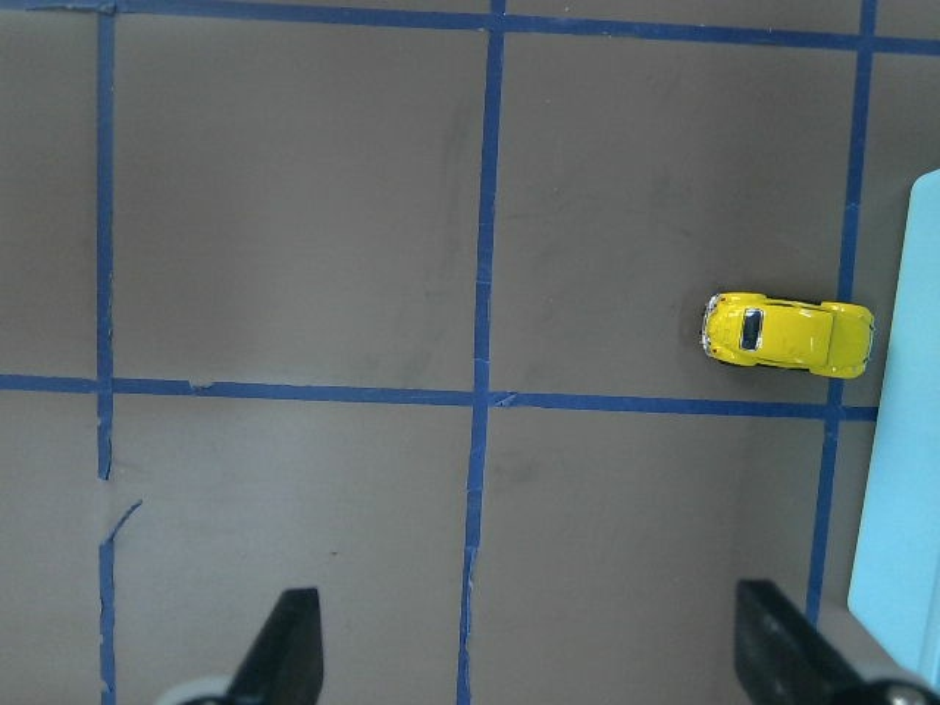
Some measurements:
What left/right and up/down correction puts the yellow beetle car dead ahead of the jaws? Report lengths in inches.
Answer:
6.2 inches right and 1.9 inches up should do it.
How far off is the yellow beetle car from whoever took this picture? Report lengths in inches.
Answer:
It's about 16.5 inches away.
